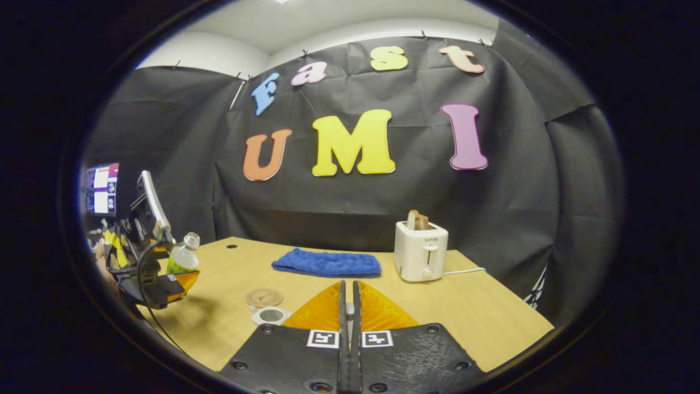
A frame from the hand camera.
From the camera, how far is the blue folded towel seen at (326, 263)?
54.3 cm.
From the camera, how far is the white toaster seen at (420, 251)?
40.5 cm.
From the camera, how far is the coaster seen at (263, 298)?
33.2 cm.
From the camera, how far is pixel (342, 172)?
71.0 cm.
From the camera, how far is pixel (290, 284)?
42.6 cm.
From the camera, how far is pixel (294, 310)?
30.3 cm.
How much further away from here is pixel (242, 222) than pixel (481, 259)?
36.5 cm.
